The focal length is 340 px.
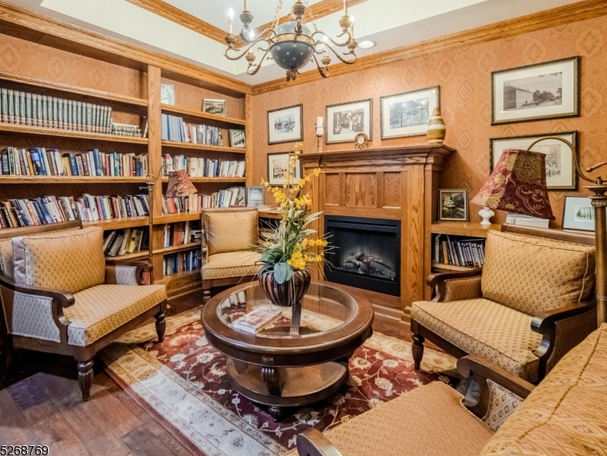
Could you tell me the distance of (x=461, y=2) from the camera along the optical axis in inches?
101

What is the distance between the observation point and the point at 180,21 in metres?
3.40

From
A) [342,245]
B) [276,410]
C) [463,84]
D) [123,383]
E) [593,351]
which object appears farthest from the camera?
[342,245]

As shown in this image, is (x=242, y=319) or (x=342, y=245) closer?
(x=242, y=319)

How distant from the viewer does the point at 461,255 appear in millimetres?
2878

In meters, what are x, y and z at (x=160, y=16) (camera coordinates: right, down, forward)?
(-1.37, -2.02, 3.25)

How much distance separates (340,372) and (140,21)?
11.2ft

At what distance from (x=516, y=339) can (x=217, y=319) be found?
1.53 metres

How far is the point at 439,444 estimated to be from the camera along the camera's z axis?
1031 mm

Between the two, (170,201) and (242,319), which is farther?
(170,201)

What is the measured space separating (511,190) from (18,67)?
3.65 m

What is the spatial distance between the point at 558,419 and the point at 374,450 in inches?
24.1

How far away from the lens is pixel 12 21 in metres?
2.53

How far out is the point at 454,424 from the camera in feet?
3.66

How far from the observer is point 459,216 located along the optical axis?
3.08m

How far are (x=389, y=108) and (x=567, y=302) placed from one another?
2361 mm

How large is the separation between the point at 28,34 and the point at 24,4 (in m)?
0.29

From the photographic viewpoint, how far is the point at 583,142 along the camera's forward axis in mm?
2567

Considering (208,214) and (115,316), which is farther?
(208,214)

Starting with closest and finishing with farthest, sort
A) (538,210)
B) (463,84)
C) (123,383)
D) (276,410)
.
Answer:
1. (538,210)
2. (276,410)
3. (123,383)
4. (463,84)

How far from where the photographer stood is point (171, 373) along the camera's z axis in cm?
221

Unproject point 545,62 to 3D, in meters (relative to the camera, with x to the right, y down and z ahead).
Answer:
(1.91, -1.31, 2.68)

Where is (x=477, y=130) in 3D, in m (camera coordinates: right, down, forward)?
(1.54, -0.86, 3.00)
